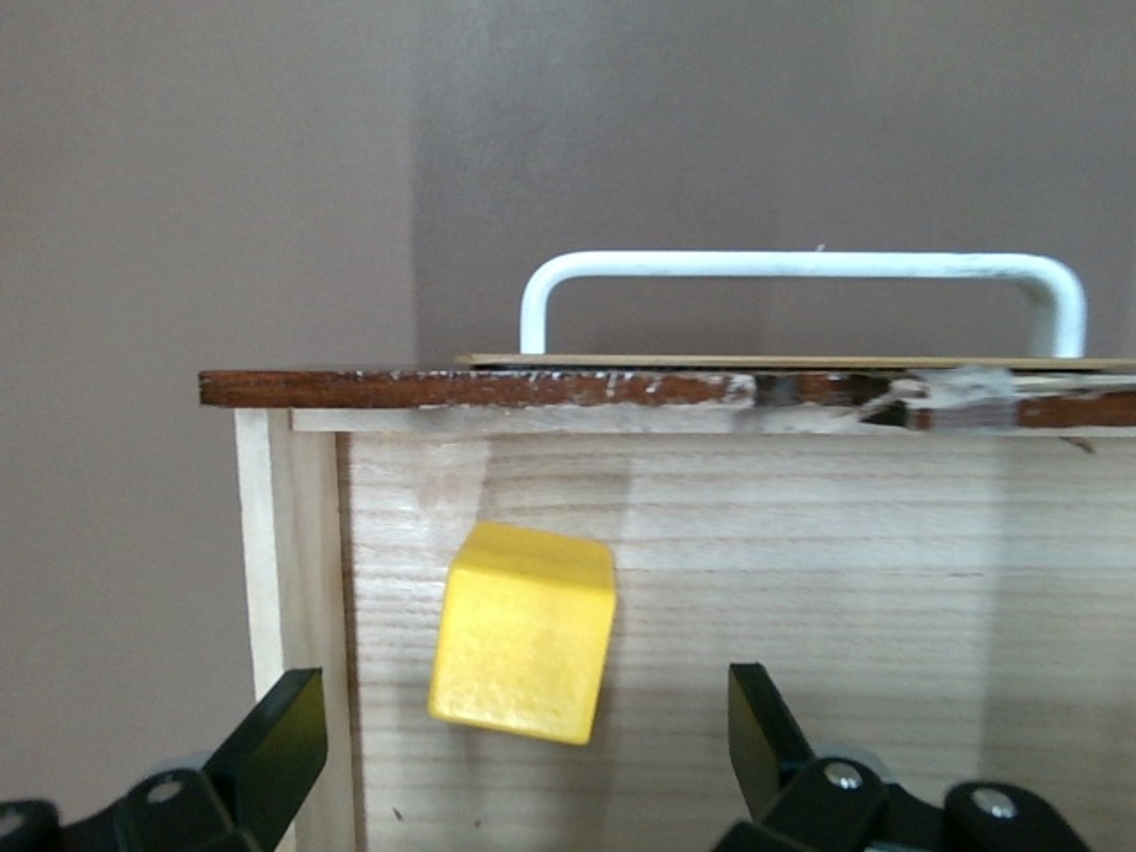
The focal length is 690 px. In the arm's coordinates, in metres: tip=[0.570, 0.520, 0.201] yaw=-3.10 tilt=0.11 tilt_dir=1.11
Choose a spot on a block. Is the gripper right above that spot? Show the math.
Block: pixel (524, 631)
Going straight down, the gripper lands at: (540, 608)
Offset right in the picture ≈ -0.004 m
Offset up in the picture ≈ -0.007 m
Picture right, in the arm's axes = (cos(yaw), sin(yaw)) = (cos(-3.10), sin(-3.10)) = (-0.999, -0.042)
Picture up, in the arm's axes = (-sin(yaw), cos(yaw)) = (0.042, -0.999)
Move = offset right · picture right + offset up · picture up = -0.004 · (-0.999, -0.042) + (-0.007) · (0.042, -0.999) = (0.004, 0.007) m
Goal = tip + move = (0.570, 0.520) + (0.004, 0.007) = (0.574, 0.527) m
Distance to move = √(0.004² + 0.007²) = 0.008 m
Lined up (within 0.02 m)? 0.008 < 0.02, so yes
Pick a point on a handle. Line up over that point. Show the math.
Handle: pixel (799, 267)
Going straight down, the gripper lands at: (540, 608)
Offset right in the picture ≈ 0.075 m
Offset up in the picture ≈ 0.096 m
Picture right, in the arm's axes = (cos(yaw), sin(yaw)) = (cos(-3.10), sin(-3.10)) = (-0.999, -0.042)
Picture up, in the arm's axes = (-sin(yaw), cos(yaw)) = (0.042, -0.999)
Move = offset right · picture right + offset up · picture up = 0.075 · (-0.999, -0.042) + 0.096 · (0.042, -0.999) = (-0.071, -0.099) m
Goal = tip + move = (0.570, 0.520) + (-0.071, -0.099) = (0.499, 0.421) m
Distance to move = √((-0.071)² + (-0.099)²) = 0.122 m
Lined up before moving (within 0.02 m)? 0.122 ≥ 0.02, so no
